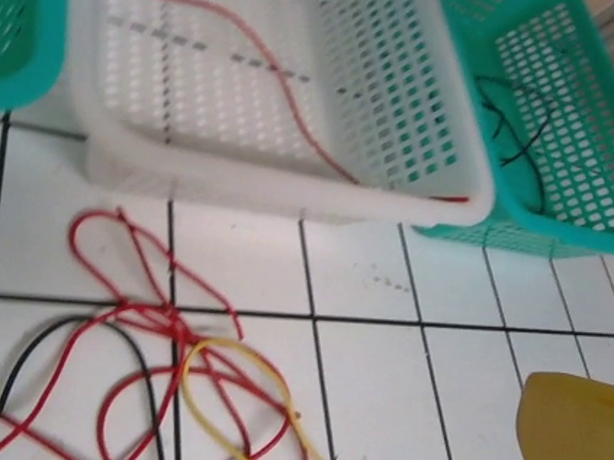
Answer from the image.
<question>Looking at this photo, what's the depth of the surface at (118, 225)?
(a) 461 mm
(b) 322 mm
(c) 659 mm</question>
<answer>b</answer>
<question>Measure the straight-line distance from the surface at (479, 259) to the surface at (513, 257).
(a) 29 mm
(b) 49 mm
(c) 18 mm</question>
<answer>b</answer>
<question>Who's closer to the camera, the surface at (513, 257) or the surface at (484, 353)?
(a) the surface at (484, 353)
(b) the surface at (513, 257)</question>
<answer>a</answer>
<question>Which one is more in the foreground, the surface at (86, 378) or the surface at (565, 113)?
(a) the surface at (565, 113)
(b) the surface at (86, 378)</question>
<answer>b</answer>
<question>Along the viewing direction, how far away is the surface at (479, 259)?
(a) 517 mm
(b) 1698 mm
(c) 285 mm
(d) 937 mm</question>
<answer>a</answer>
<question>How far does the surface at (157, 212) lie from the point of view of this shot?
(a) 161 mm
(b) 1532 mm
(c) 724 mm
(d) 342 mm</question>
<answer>d</answer>
